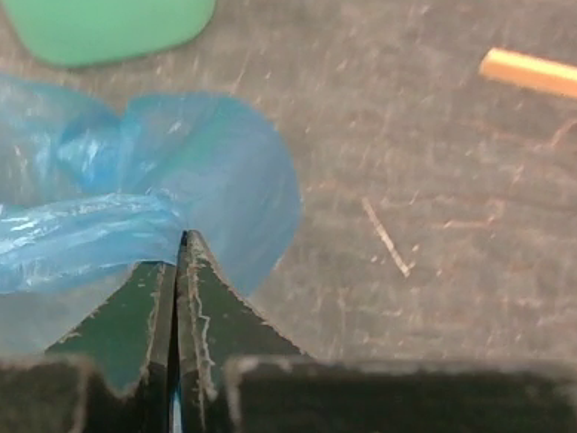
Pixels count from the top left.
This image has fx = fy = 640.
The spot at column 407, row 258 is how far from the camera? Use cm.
around 53 centimeters
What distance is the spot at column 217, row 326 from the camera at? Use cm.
around 9 centimeters
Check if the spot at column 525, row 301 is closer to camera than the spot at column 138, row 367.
no
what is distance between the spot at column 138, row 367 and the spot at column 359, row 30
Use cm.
around 57 centimeters
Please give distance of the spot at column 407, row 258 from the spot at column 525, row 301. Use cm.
around 9 centimeters
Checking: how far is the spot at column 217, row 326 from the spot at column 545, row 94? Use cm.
around 57 centimeters
